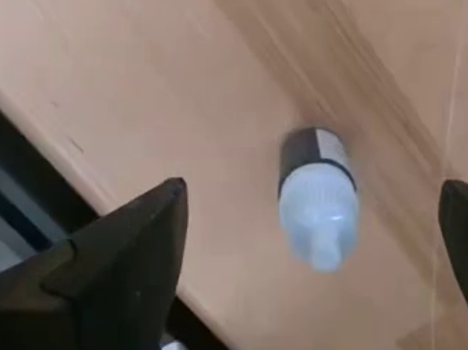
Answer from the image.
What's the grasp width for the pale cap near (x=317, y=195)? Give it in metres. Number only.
0.015
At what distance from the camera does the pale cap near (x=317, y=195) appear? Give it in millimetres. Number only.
92
